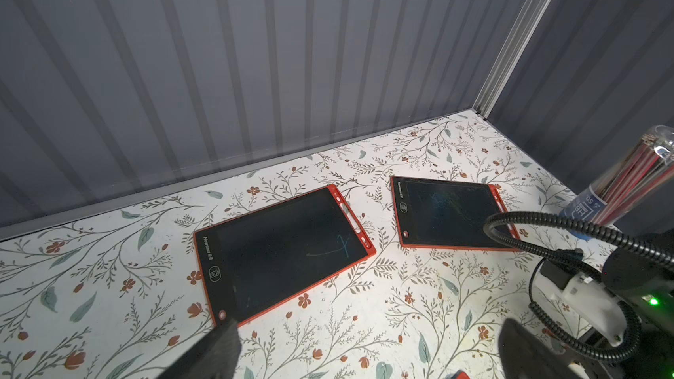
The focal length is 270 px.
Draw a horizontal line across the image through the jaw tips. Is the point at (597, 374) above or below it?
Below.
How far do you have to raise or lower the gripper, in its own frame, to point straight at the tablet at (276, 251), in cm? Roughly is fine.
17 centimetres down.
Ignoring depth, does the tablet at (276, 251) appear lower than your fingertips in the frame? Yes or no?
No.
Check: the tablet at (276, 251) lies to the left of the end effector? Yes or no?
yes
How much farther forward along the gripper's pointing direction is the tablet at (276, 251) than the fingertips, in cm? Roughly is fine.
Approx. 23 centimetres.
